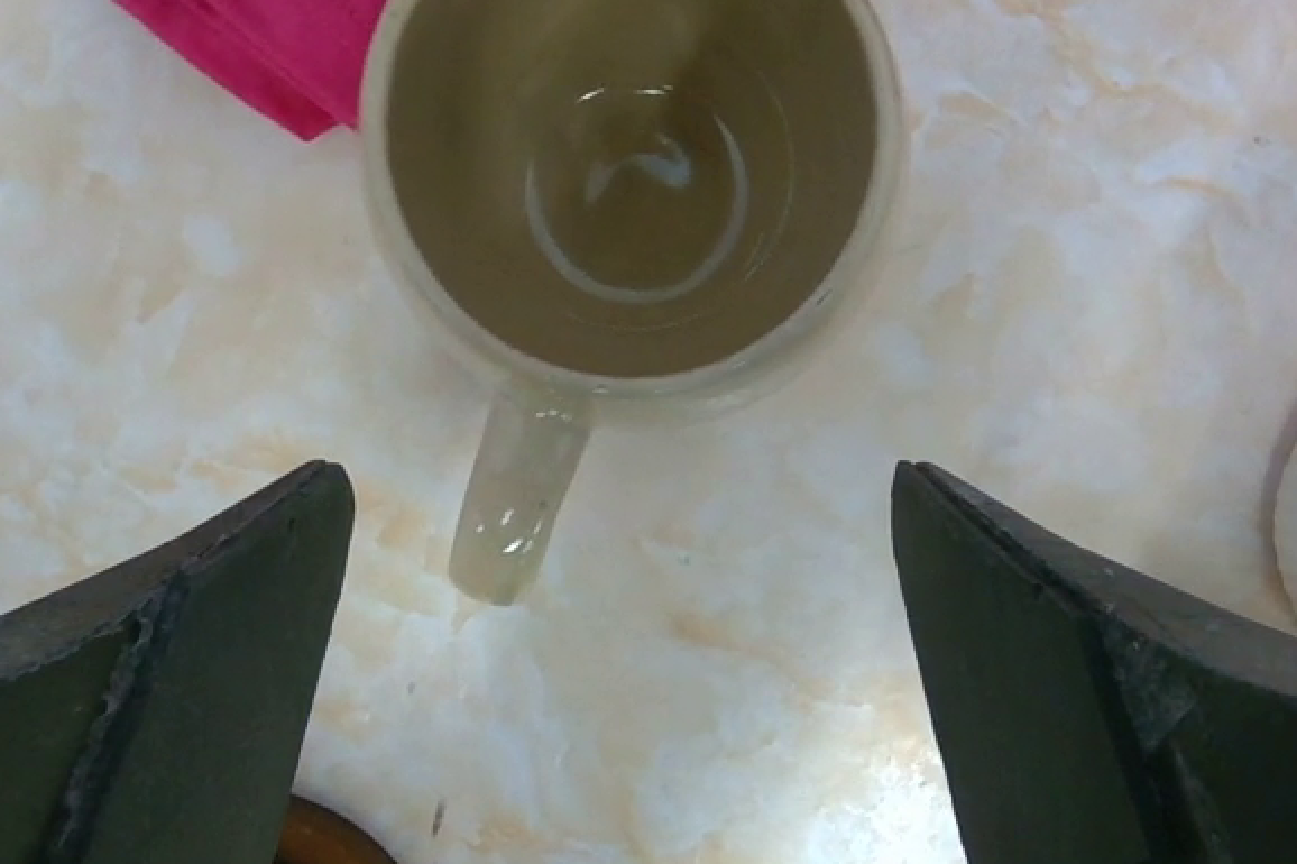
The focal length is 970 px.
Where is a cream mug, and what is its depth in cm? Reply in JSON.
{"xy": [638, 124], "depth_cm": 23.5}
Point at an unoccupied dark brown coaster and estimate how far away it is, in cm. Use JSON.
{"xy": [313, 847], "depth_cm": 23.8}
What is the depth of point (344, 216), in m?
0.24
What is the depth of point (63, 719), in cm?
7.3
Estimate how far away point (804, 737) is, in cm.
24.2
